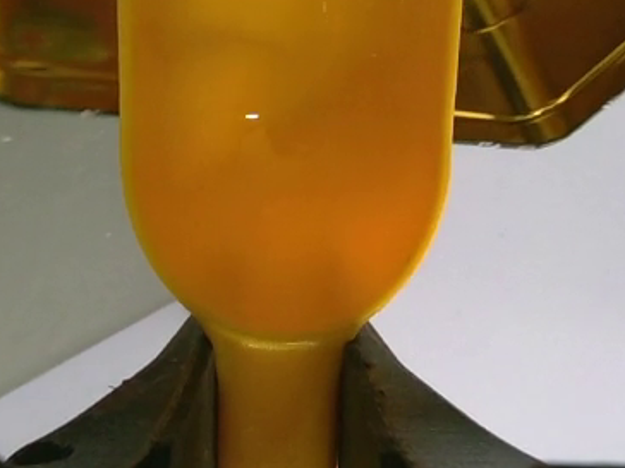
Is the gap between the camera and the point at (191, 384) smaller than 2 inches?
no
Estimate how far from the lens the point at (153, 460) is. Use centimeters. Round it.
approx. 7 centimeters
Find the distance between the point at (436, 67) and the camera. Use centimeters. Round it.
approx. 10 centimeters
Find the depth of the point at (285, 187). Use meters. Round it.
approx. 0.10 meters
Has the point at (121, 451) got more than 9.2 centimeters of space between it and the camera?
no
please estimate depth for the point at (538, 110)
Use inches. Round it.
approx. 8 inches
